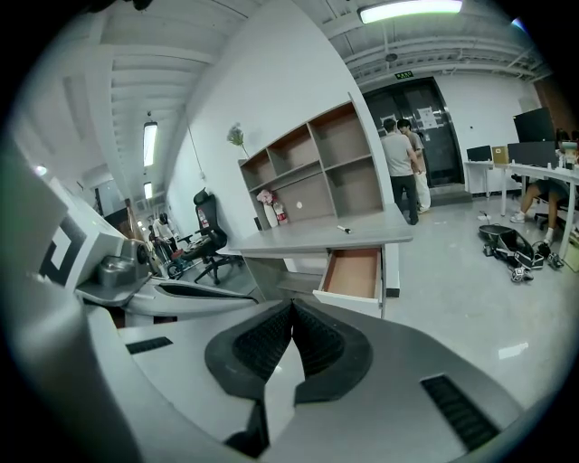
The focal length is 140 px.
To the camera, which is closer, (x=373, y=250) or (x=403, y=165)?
(x=373, y=250)

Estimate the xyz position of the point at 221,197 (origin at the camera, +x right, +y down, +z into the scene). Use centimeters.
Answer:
(-88.2, -43.4, 156.1)

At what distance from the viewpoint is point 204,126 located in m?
1.249

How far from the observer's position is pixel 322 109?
2.109 ft

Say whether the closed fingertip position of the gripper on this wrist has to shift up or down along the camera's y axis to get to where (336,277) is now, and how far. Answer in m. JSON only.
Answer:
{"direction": "down", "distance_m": 0.120}

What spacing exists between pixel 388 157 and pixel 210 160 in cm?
234.4

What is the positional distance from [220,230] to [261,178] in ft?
3.232

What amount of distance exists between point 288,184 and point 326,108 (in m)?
0.557

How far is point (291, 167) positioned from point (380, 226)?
705mm

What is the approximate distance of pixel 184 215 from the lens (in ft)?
9.265

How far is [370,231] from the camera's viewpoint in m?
0.439

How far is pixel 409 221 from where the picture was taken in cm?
171.8

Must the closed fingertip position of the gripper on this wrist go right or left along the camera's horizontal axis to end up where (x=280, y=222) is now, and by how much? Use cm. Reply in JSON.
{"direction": "left", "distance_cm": 8.4}

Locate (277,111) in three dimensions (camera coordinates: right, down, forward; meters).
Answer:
(-0.106, -0.858, 0.781)

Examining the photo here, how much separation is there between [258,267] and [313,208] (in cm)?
58.3

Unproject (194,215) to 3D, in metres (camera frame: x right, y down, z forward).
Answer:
(-1.911, -0.331, 2.349)

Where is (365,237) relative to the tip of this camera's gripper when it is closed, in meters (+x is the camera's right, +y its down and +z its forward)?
(0.241, -0.037, 0.303)

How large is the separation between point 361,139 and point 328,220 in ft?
1.577

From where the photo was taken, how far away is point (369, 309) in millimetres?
325

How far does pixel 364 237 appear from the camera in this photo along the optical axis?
1.353ft

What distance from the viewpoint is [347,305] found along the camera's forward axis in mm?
362

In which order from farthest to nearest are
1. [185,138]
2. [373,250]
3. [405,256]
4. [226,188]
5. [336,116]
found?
[185,138], [226,188], [405,256], [336,116], [373,250]

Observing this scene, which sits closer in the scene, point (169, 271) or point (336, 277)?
point (336, 277)

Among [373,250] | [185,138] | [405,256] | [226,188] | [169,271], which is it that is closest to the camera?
[373,250]

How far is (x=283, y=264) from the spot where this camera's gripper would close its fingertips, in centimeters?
111.9

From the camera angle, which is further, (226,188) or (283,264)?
(226,188)

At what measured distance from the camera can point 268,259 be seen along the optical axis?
105.6 centimetres
